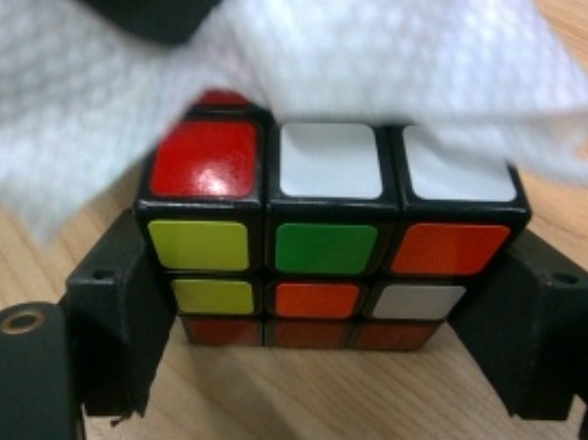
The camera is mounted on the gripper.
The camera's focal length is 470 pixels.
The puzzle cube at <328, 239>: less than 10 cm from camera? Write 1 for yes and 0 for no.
1
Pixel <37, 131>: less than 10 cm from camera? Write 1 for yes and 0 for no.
1
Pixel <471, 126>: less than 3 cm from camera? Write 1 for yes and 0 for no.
0
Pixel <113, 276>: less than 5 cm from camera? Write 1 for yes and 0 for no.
0
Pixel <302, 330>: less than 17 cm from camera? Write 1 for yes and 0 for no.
1
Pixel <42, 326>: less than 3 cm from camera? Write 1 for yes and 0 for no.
0
